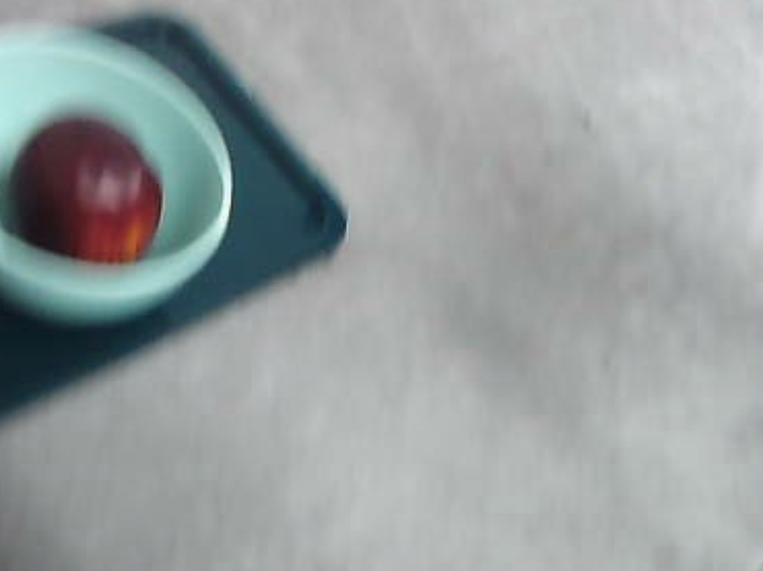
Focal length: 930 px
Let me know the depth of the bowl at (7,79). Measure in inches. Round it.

About 15 inches from the camera.

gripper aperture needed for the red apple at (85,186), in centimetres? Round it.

It's about 6 centimetres across.

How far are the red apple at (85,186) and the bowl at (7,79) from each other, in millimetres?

That's roughly 75 millimetres.

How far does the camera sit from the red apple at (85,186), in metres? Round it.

The camera is 0.35 metres from the red apple at (85,186).

